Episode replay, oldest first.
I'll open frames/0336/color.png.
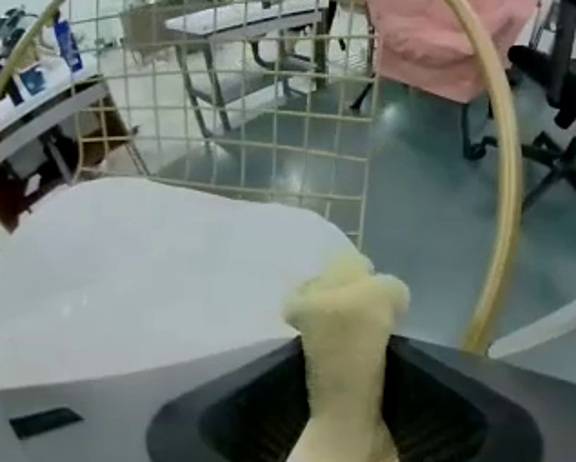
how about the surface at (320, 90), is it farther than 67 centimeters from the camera Yes.
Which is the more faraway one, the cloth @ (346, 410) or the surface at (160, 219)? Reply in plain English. Of the cloth @ (346, 410) and the surface at (160, 219), the one sitting further away is the surface at (160, 219).
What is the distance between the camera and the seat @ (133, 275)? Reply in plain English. Relative to the camera, the seat @ (133, 275) sits at a depth of 27.1 centimeters.
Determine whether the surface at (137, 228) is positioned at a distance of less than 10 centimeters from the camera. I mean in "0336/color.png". No.
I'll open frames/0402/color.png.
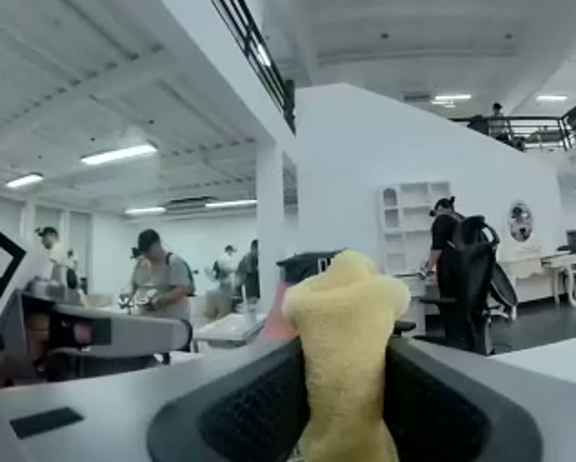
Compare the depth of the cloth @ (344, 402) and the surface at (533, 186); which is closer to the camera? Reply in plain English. Of the cloth @ (344, 402) and the surface at (533, 186), the shallower in depth is the cloth @ (344, 402).
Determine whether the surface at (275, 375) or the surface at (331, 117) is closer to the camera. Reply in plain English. Comparing the surface at (275, 375) and the surface at (331, 117), the smaller distance from the camera belongs to the surface at (275, 375).
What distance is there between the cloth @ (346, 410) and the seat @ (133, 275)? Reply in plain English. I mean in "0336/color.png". The 3D distance between the cloth @ (346, 410) and the seat @ (133, 275) comes to 24.5 centimeters.
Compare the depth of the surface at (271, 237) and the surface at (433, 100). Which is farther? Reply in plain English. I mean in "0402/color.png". Between the surface at (271, 237) and the surface at (433, 100), the one lying at greater depth is the surface at (433, 100).
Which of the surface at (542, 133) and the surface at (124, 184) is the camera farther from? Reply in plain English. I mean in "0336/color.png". Of the surface at (542, 133) and the surface at (124, 184), the more remote from the camera is the surface at (542, 133).
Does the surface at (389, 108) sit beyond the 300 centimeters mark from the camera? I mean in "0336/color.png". No.
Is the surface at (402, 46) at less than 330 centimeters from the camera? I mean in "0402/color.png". No.
